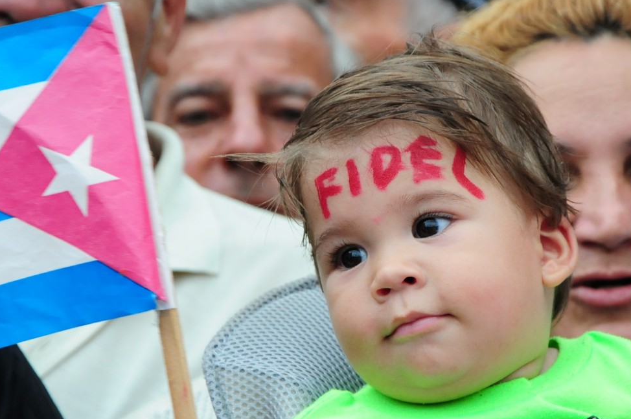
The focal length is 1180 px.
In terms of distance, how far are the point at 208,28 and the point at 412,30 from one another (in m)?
0.89

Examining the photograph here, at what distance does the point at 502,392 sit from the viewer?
203 centimetres

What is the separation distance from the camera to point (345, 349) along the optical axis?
81.2 inches

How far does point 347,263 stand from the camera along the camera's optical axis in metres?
2.09

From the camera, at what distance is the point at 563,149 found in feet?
9.04

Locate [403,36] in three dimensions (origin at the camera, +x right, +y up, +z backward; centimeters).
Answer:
(36, 71, -488)

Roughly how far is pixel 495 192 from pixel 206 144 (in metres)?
2.53

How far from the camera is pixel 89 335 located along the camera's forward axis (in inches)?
119

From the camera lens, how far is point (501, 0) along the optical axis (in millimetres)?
3106

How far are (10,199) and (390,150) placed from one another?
0.64 metres

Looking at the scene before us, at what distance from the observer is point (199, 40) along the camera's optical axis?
4659 millimetres

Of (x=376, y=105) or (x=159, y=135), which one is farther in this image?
(x=159, y=135)

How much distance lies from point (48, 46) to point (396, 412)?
0.84 meters

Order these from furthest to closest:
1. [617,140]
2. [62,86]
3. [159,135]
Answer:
[159,135], [617,140], [62,86]

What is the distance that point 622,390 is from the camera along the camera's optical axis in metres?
2.08

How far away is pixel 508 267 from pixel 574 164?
81 cm

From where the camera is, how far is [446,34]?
350 cm

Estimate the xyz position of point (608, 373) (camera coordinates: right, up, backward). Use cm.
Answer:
(53, -30, -212)

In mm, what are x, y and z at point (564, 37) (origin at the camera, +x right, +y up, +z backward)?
(621, 429, -2941)

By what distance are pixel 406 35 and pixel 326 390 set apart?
110 inches

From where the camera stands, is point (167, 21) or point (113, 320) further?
point (167, 21)

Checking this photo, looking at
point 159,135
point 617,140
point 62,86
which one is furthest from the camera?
point 159,135

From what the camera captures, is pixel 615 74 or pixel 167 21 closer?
pixel 615 74
